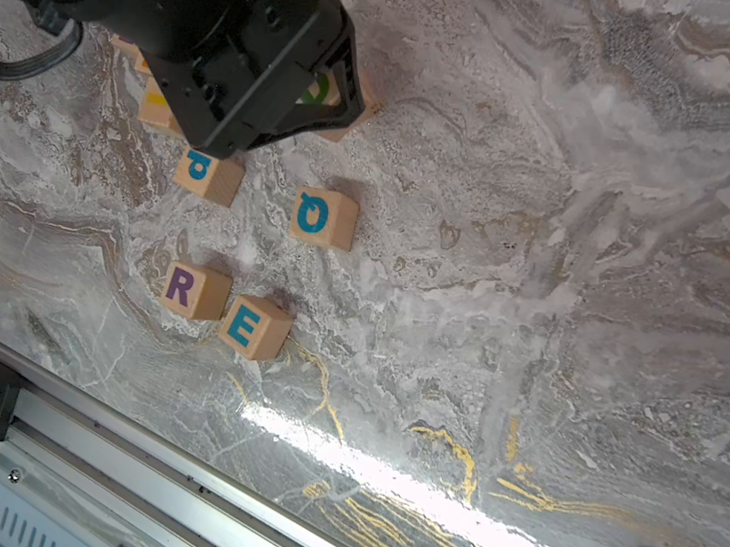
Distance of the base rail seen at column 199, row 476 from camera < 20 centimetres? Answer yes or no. No
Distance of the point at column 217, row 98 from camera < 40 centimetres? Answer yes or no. Yes
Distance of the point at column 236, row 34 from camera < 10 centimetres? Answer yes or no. No
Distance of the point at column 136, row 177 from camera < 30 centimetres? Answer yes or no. No
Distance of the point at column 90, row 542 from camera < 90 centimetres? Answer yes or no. Yes
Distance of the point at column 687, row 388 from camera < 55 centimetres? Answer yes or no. Yes
